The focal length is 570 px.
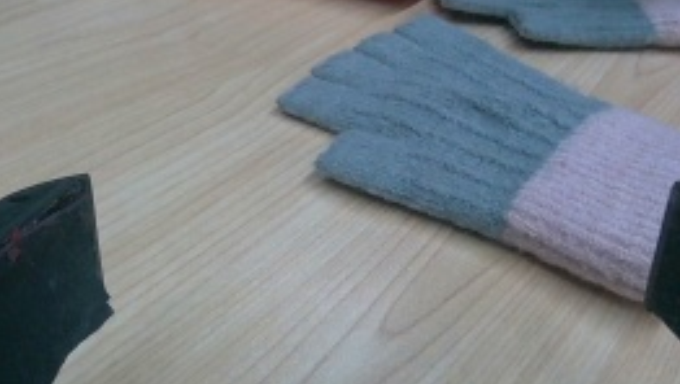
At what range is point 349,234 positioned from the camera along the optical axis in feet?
0.59

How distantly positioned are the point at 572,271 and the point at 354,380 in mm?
71

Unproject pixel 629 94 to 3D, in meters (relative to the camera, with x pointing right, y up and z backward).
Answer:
(0.125, 0.042, -0.246)

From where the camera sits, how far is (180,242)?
0.17 m

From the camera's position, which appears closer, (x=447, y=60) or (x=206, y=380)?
(x=206, y=380)

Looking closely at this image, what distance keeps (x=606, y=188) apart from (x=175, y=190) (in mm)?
138

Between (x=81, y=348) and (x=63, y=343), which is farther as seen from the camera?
(x=81, y=348)

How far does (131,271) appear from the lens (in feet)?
0.54

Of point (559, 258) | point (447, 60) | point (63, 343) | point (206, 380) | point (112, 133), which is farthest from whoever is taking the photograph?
point (447, 60)

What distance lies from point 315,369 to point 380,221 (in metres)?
0.06

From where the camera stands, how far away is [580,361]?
147 mm

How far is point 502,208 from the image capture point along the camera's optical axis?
17.1 centimetres

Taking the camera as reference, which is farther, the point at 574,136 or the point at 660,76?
the point at 660,76

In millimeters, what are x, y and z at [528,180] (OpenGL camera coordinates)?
(59, 4, -178)

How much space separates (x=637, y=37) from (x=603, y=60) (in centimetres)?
2.1

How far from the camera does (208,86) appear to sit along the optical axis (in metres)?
0.24

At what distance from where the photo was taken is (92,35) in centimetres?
28.0

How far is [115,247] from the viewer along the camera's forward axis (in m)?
0.17

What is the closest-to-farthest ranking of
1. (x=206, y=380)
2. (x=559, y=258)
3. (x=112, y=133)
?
(x=206, y=380) < (x=559, y=258) < (x=112, y=133)

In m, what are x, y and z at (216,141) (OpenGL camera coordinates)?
(-0.047, 0.019, -0.214)

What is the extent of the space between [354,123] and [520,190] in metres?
0.07

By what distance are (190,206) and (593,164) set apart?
13.1 cm

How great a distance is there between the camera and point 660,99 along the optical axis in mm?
243
